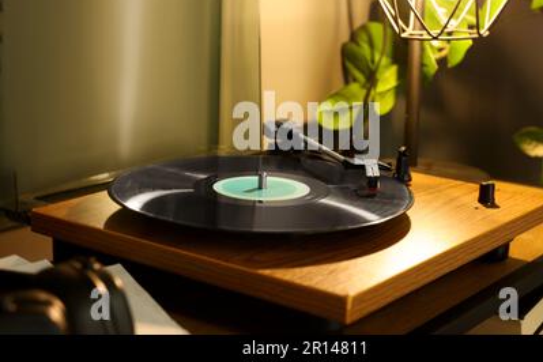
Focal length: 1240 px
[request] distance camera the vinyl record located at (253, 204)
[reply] The depth is 1.21 m.
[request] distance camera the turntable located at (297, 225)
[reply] The depth is 1.16 m.
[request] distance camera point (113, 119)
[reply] The depth is 1.53 m.
